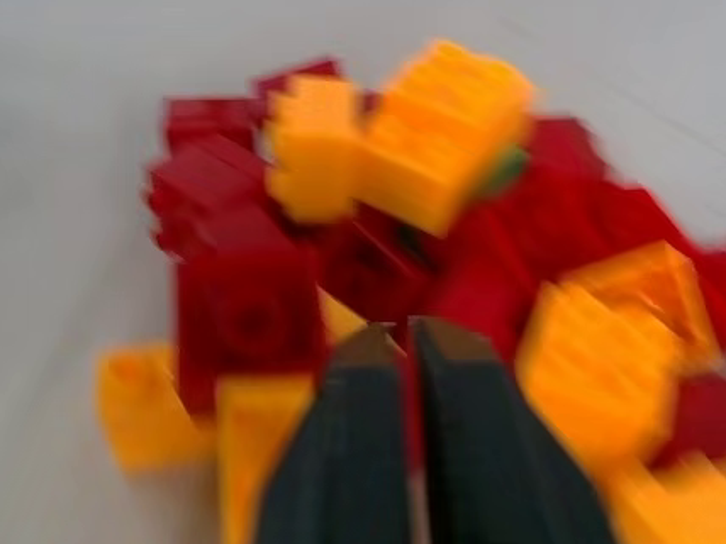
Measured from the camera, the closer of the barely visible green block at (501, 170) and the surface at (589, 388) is the surface at (589, 388).
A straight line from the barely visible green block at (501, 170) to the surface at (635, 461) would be 8.7 cm long.
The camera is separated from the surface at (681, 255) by 17.5 cm.
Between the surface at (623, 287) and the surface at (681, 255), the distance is 1.9 cm.
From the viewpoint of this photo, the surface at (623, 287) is 17.1 cm away.
